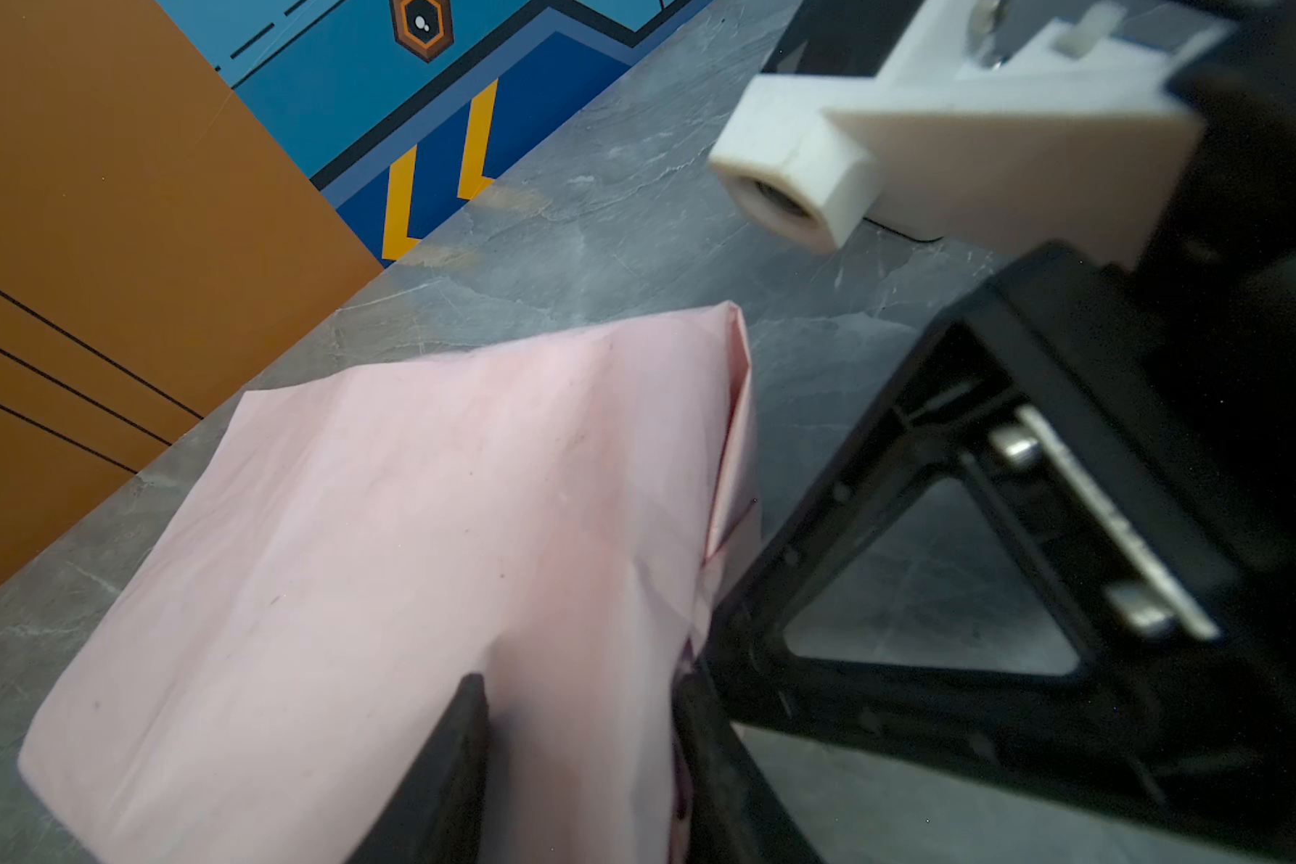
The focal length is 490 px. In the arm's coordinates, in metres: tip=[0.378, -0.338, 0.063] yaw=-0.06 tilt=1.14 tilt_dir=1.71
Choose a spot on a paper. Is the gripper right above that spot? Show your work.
Paper: at (493, 511)
Where the gripper would land: (580, 708)
Gap right in the picture ≈ -0.018 m
Gap up in the picture ≈ 0.039 m
Picture right, in the arm's axes = (cos(yaw), sin(yaw)) = (cos(-0.06), sin(-0.06)) = (0.998, -0.060)
Picture up, in the arm's axes = (-sin(yaw), cos(yaw)) = (0.060, 0.998)
Move = gap right · picture right + gap up · picture up = -0.018 · (0.998, -0.060) + 0.039 · (0.060, 0.998) = (-0.016, 0.040) m
New position = tip + move = (0.378, -0.338) + (-0.016, 0.040) = (0.362, -0.298) m
Length of the move = √((-0.016)² + 0.040²) = 0.043 m
Lined up (within 0.02 m)? 0.043 ≥ 0.02, so no
